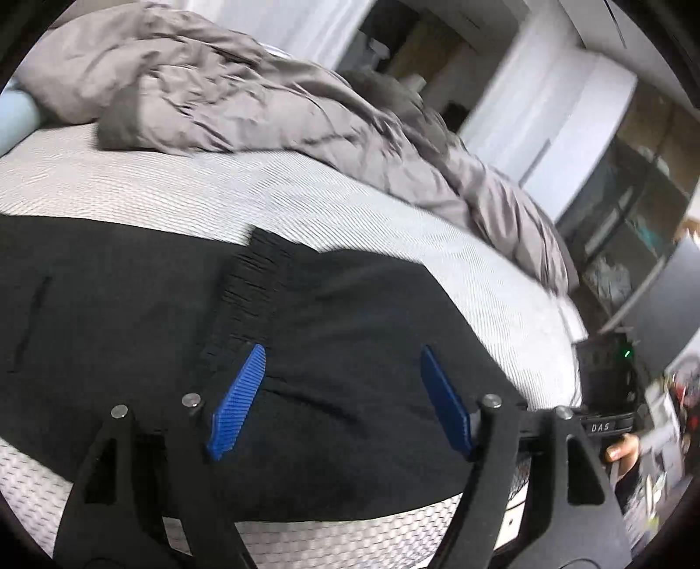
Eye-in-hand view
The segment joining the black pants located at (306, 350) and the point at (353, 223) has a length of 31.8 cm.
Of the black pants located at (306, 350) and the point at (532, 281), nearest the camera position is the black pants located at (306, 350).
Measured from the camera, the point at (467, 94) sits behind the point at (292, 71) by 253.3 cm.
The photo places the point at (215, 82) at a depth of 52.7 cm.
Measured from the camera, the point at (341, 92) is 63.9 cm away.
